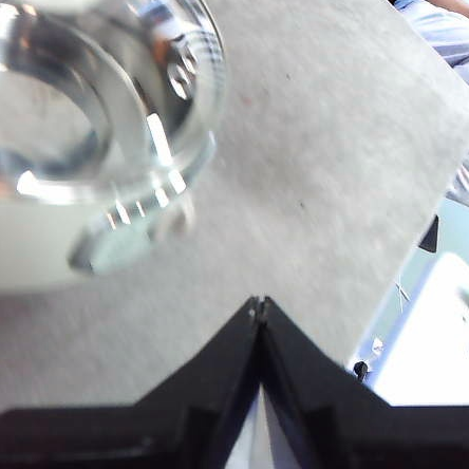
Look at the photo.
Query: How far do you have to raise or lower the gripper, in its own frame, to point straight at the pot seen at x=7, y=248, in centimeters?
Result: Down 3.2 cm
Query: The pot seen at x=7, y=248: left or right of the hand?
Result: Left
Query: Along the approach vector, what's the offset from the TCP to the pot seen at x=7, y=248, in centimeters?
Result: 11.4 cm
